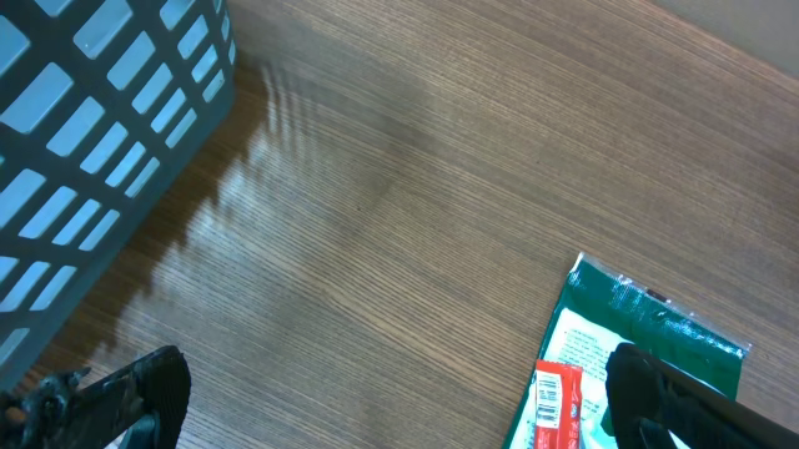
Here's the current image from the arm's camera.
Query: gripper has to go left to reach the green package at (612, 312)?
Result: no
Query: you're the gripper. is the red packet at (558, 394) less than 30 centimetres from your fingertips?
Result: yes
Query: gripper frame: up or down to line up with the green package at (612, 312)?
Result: down
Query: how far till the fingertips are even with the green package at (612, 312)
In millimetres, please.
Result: 165
